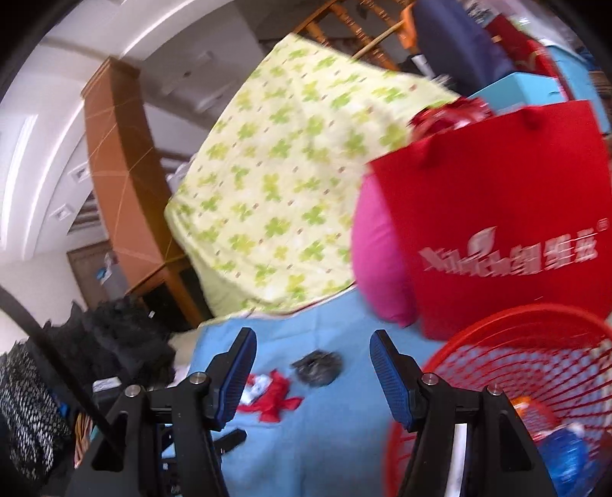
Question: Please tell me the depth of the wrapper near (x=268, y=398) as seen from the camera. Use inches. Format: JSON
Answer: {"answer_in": 14.4}

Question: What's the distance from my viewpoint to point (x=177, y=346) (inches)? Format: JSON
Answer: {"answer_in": 35.3}

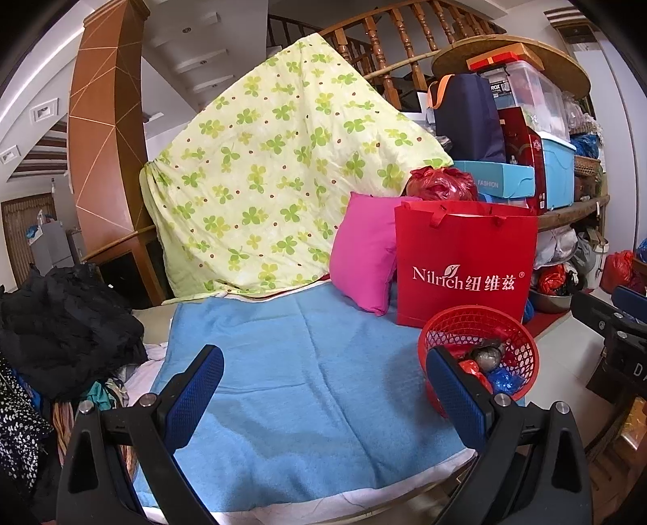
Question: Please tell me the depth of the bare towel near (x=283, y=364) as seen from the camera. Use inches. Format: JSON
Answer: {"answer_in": 24.1}

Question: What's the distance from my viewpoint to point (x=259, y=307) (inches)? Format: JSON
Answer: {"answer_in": 37.3}

